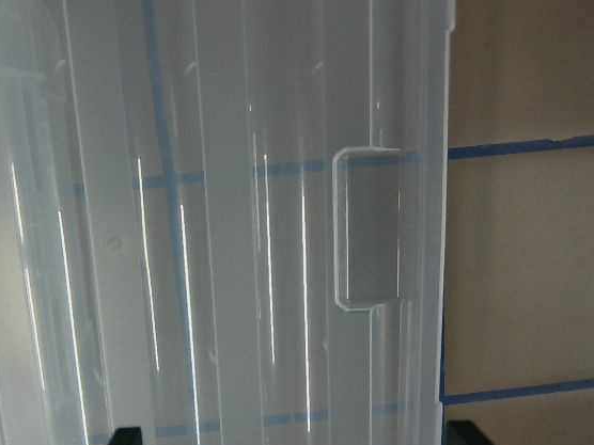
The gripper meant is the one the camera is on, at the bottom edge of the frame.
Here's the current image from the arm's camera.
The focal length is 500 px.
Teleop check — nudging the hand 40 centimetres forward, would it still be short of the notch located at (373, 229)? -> No
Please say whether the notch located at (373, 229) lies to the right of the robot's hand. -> Yes
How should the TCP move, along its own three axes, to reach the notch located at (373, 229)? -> Right by 9.3 centimetres, up by 5.3 centimetres, forward by 29.6 centimetres
